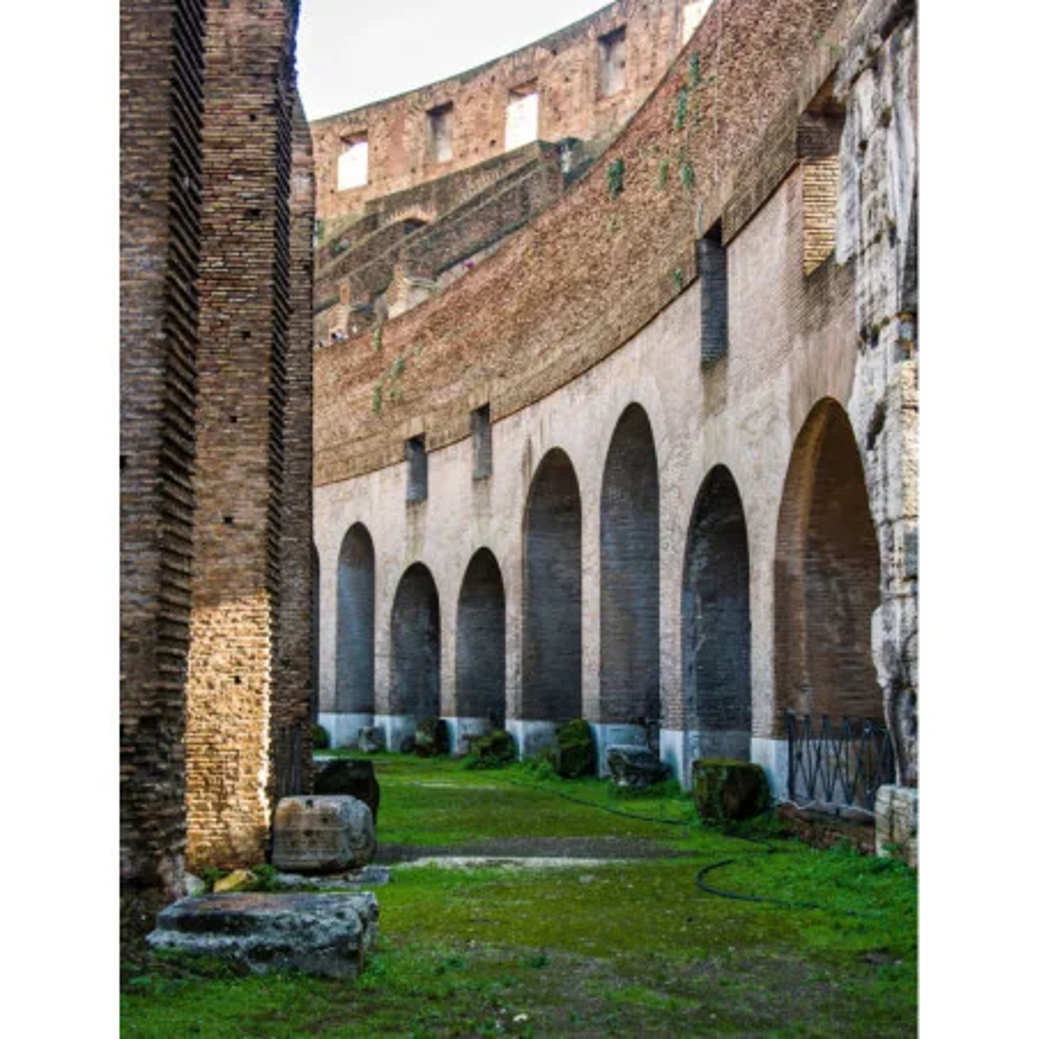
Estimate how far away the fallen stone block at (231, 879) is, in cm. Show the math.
Endpoints: (213, 883), (255, 878)
True size ≈ 23.9 cm
Size in pixels = √((255 − 213)² + (883 − 878)²) = 42 px
Focal length ≈ 1480 px
Distance = focal length × true size / size in pixels = 1480 × 23.9 / 42 = 842.2 cm
